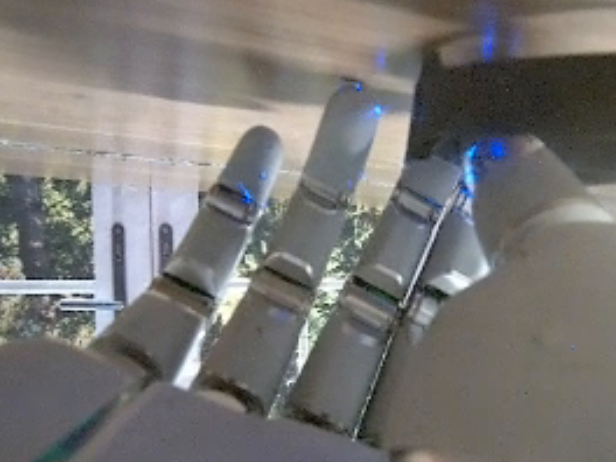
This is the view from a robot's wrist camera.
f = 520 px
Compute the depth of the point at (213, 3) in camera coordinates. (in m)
0.101

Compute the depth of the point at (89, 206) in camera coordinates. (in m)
0.566

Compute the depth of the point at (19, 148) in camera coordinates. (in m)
0.332

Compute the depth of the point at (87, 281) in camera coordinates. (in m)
0.565

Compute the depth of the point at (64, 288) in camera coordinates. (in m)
0.562

